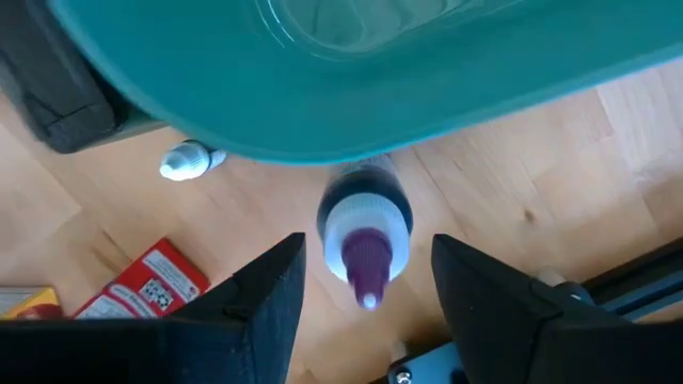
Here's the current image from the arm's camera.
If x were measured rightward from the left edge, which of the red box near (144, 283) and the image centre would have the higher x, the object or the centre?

the centre

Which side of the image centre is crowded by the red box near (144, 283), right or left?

left

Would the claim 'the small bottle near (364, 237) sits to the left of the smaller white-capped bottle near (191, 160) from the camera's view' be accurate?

no

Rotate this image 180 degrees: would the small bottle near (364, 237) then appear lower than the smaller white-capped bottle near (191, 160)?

no

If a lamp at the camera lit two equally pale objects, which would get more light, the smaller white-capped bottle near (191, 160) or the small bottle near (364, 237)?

the small bottle

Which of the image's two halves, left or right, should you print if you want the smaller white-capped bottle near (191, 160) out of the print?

right

